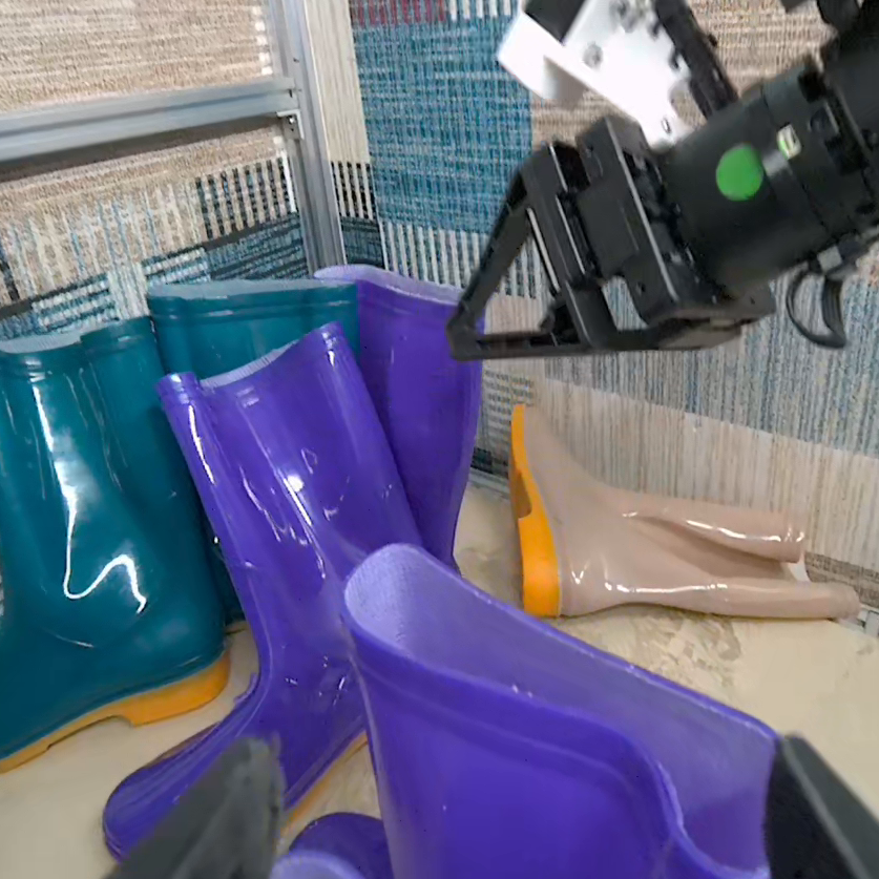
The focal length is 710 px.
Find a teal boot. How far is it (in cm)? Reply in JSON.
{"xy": [106, 644], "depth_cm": 50.0}
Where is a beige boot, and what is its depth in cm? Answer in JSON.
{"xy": [616, 547], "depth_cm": 60.4}
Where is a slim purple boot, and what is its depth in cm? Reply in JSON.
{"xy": [421, 385], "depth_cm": 50.8}
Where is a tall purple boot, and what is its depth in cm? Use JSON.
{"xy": [280, 434], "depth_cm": 49.0}
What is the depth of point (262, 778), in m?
0.083
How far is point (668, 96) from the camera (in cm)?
24.9
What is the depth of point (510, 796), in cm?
21.1
